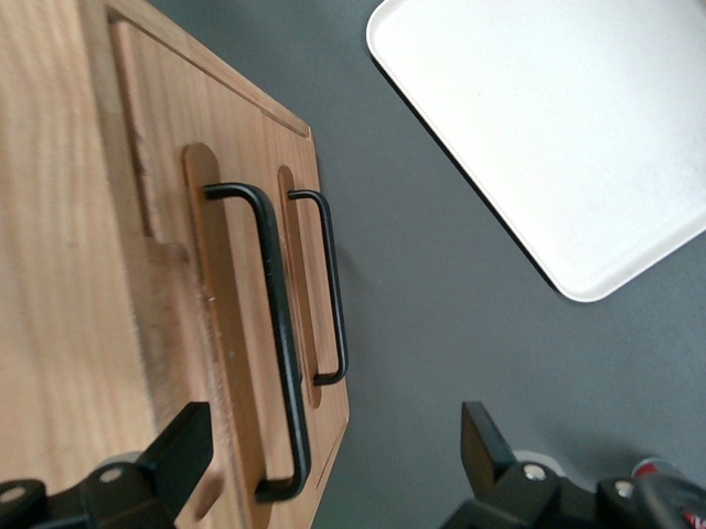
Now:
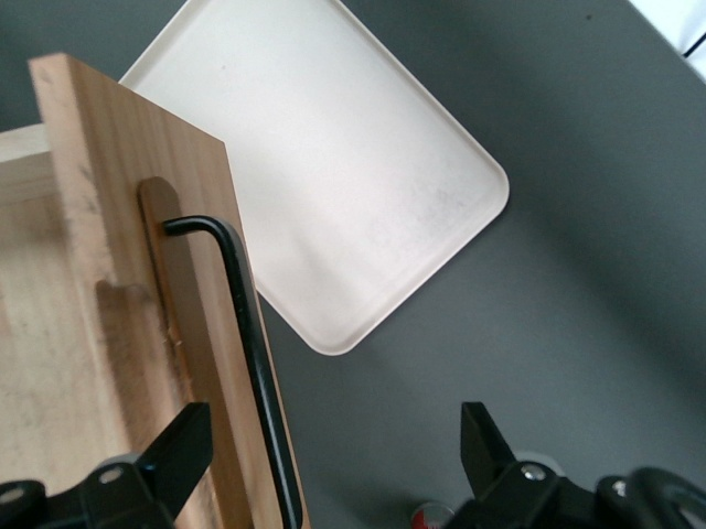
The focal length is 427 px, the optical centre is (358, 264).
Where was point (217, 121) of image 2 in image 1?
[487, 49]
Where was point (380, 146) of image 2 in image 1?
[666, 88]
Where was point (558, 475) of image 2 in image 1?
on the gripper
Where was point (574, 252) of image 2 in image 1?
out of view
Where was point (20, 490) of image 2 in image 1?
on the gripper
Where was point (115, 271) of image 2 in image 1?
moved
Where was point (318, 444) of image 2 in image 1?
[543, 391]
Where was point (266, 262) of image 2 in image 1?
[519, 202]
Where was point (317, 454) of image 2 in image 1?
[540, 400]
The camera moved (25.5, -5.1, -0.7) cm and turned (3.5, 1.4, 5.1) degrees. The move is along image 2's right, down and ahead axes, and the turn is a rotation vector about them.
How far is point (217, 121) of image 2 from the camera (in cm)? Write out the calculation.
In image 1: (487, 49)
Lens distortion: small
Without the rotation = (487, 49) rotated by (-3.5, -1.4, -5.1) degrees = (454, 72)
Shift in x = 454 − 217 = 237 px
Pixels from centre = 454 − 358 = 96 px
Depth = (focal length × move right − pixels from centre × move ahead) ÷ shift = (427 × 25.5 − 96 × (-0.7)) ÷ 237 = (10888.5 − (-67.2)) ÷ 237 = 10955.7 ÷ 237 = 46.2 cm
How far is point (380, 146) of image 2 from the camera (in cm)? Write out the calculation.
In image 1: (666, 88)
Lens distortion: small
Without the rotation = (666, 88) rotated by (-3.5, -1.4, -5.1) degrees = (628, 95)
Shift in x = 628 − 380 = 248 px
Pixels from centre = 628 − 358 = 270 px
Depth = (focal length × move right − pixels from centre × move ahead) ÷ shift = (427 × 25.5 − 270 × (-0.7)) ÷ 248 = (10888.5 − (-189)) ÷ 248 = 11077.5 ÷ 248 = 44.7 cm
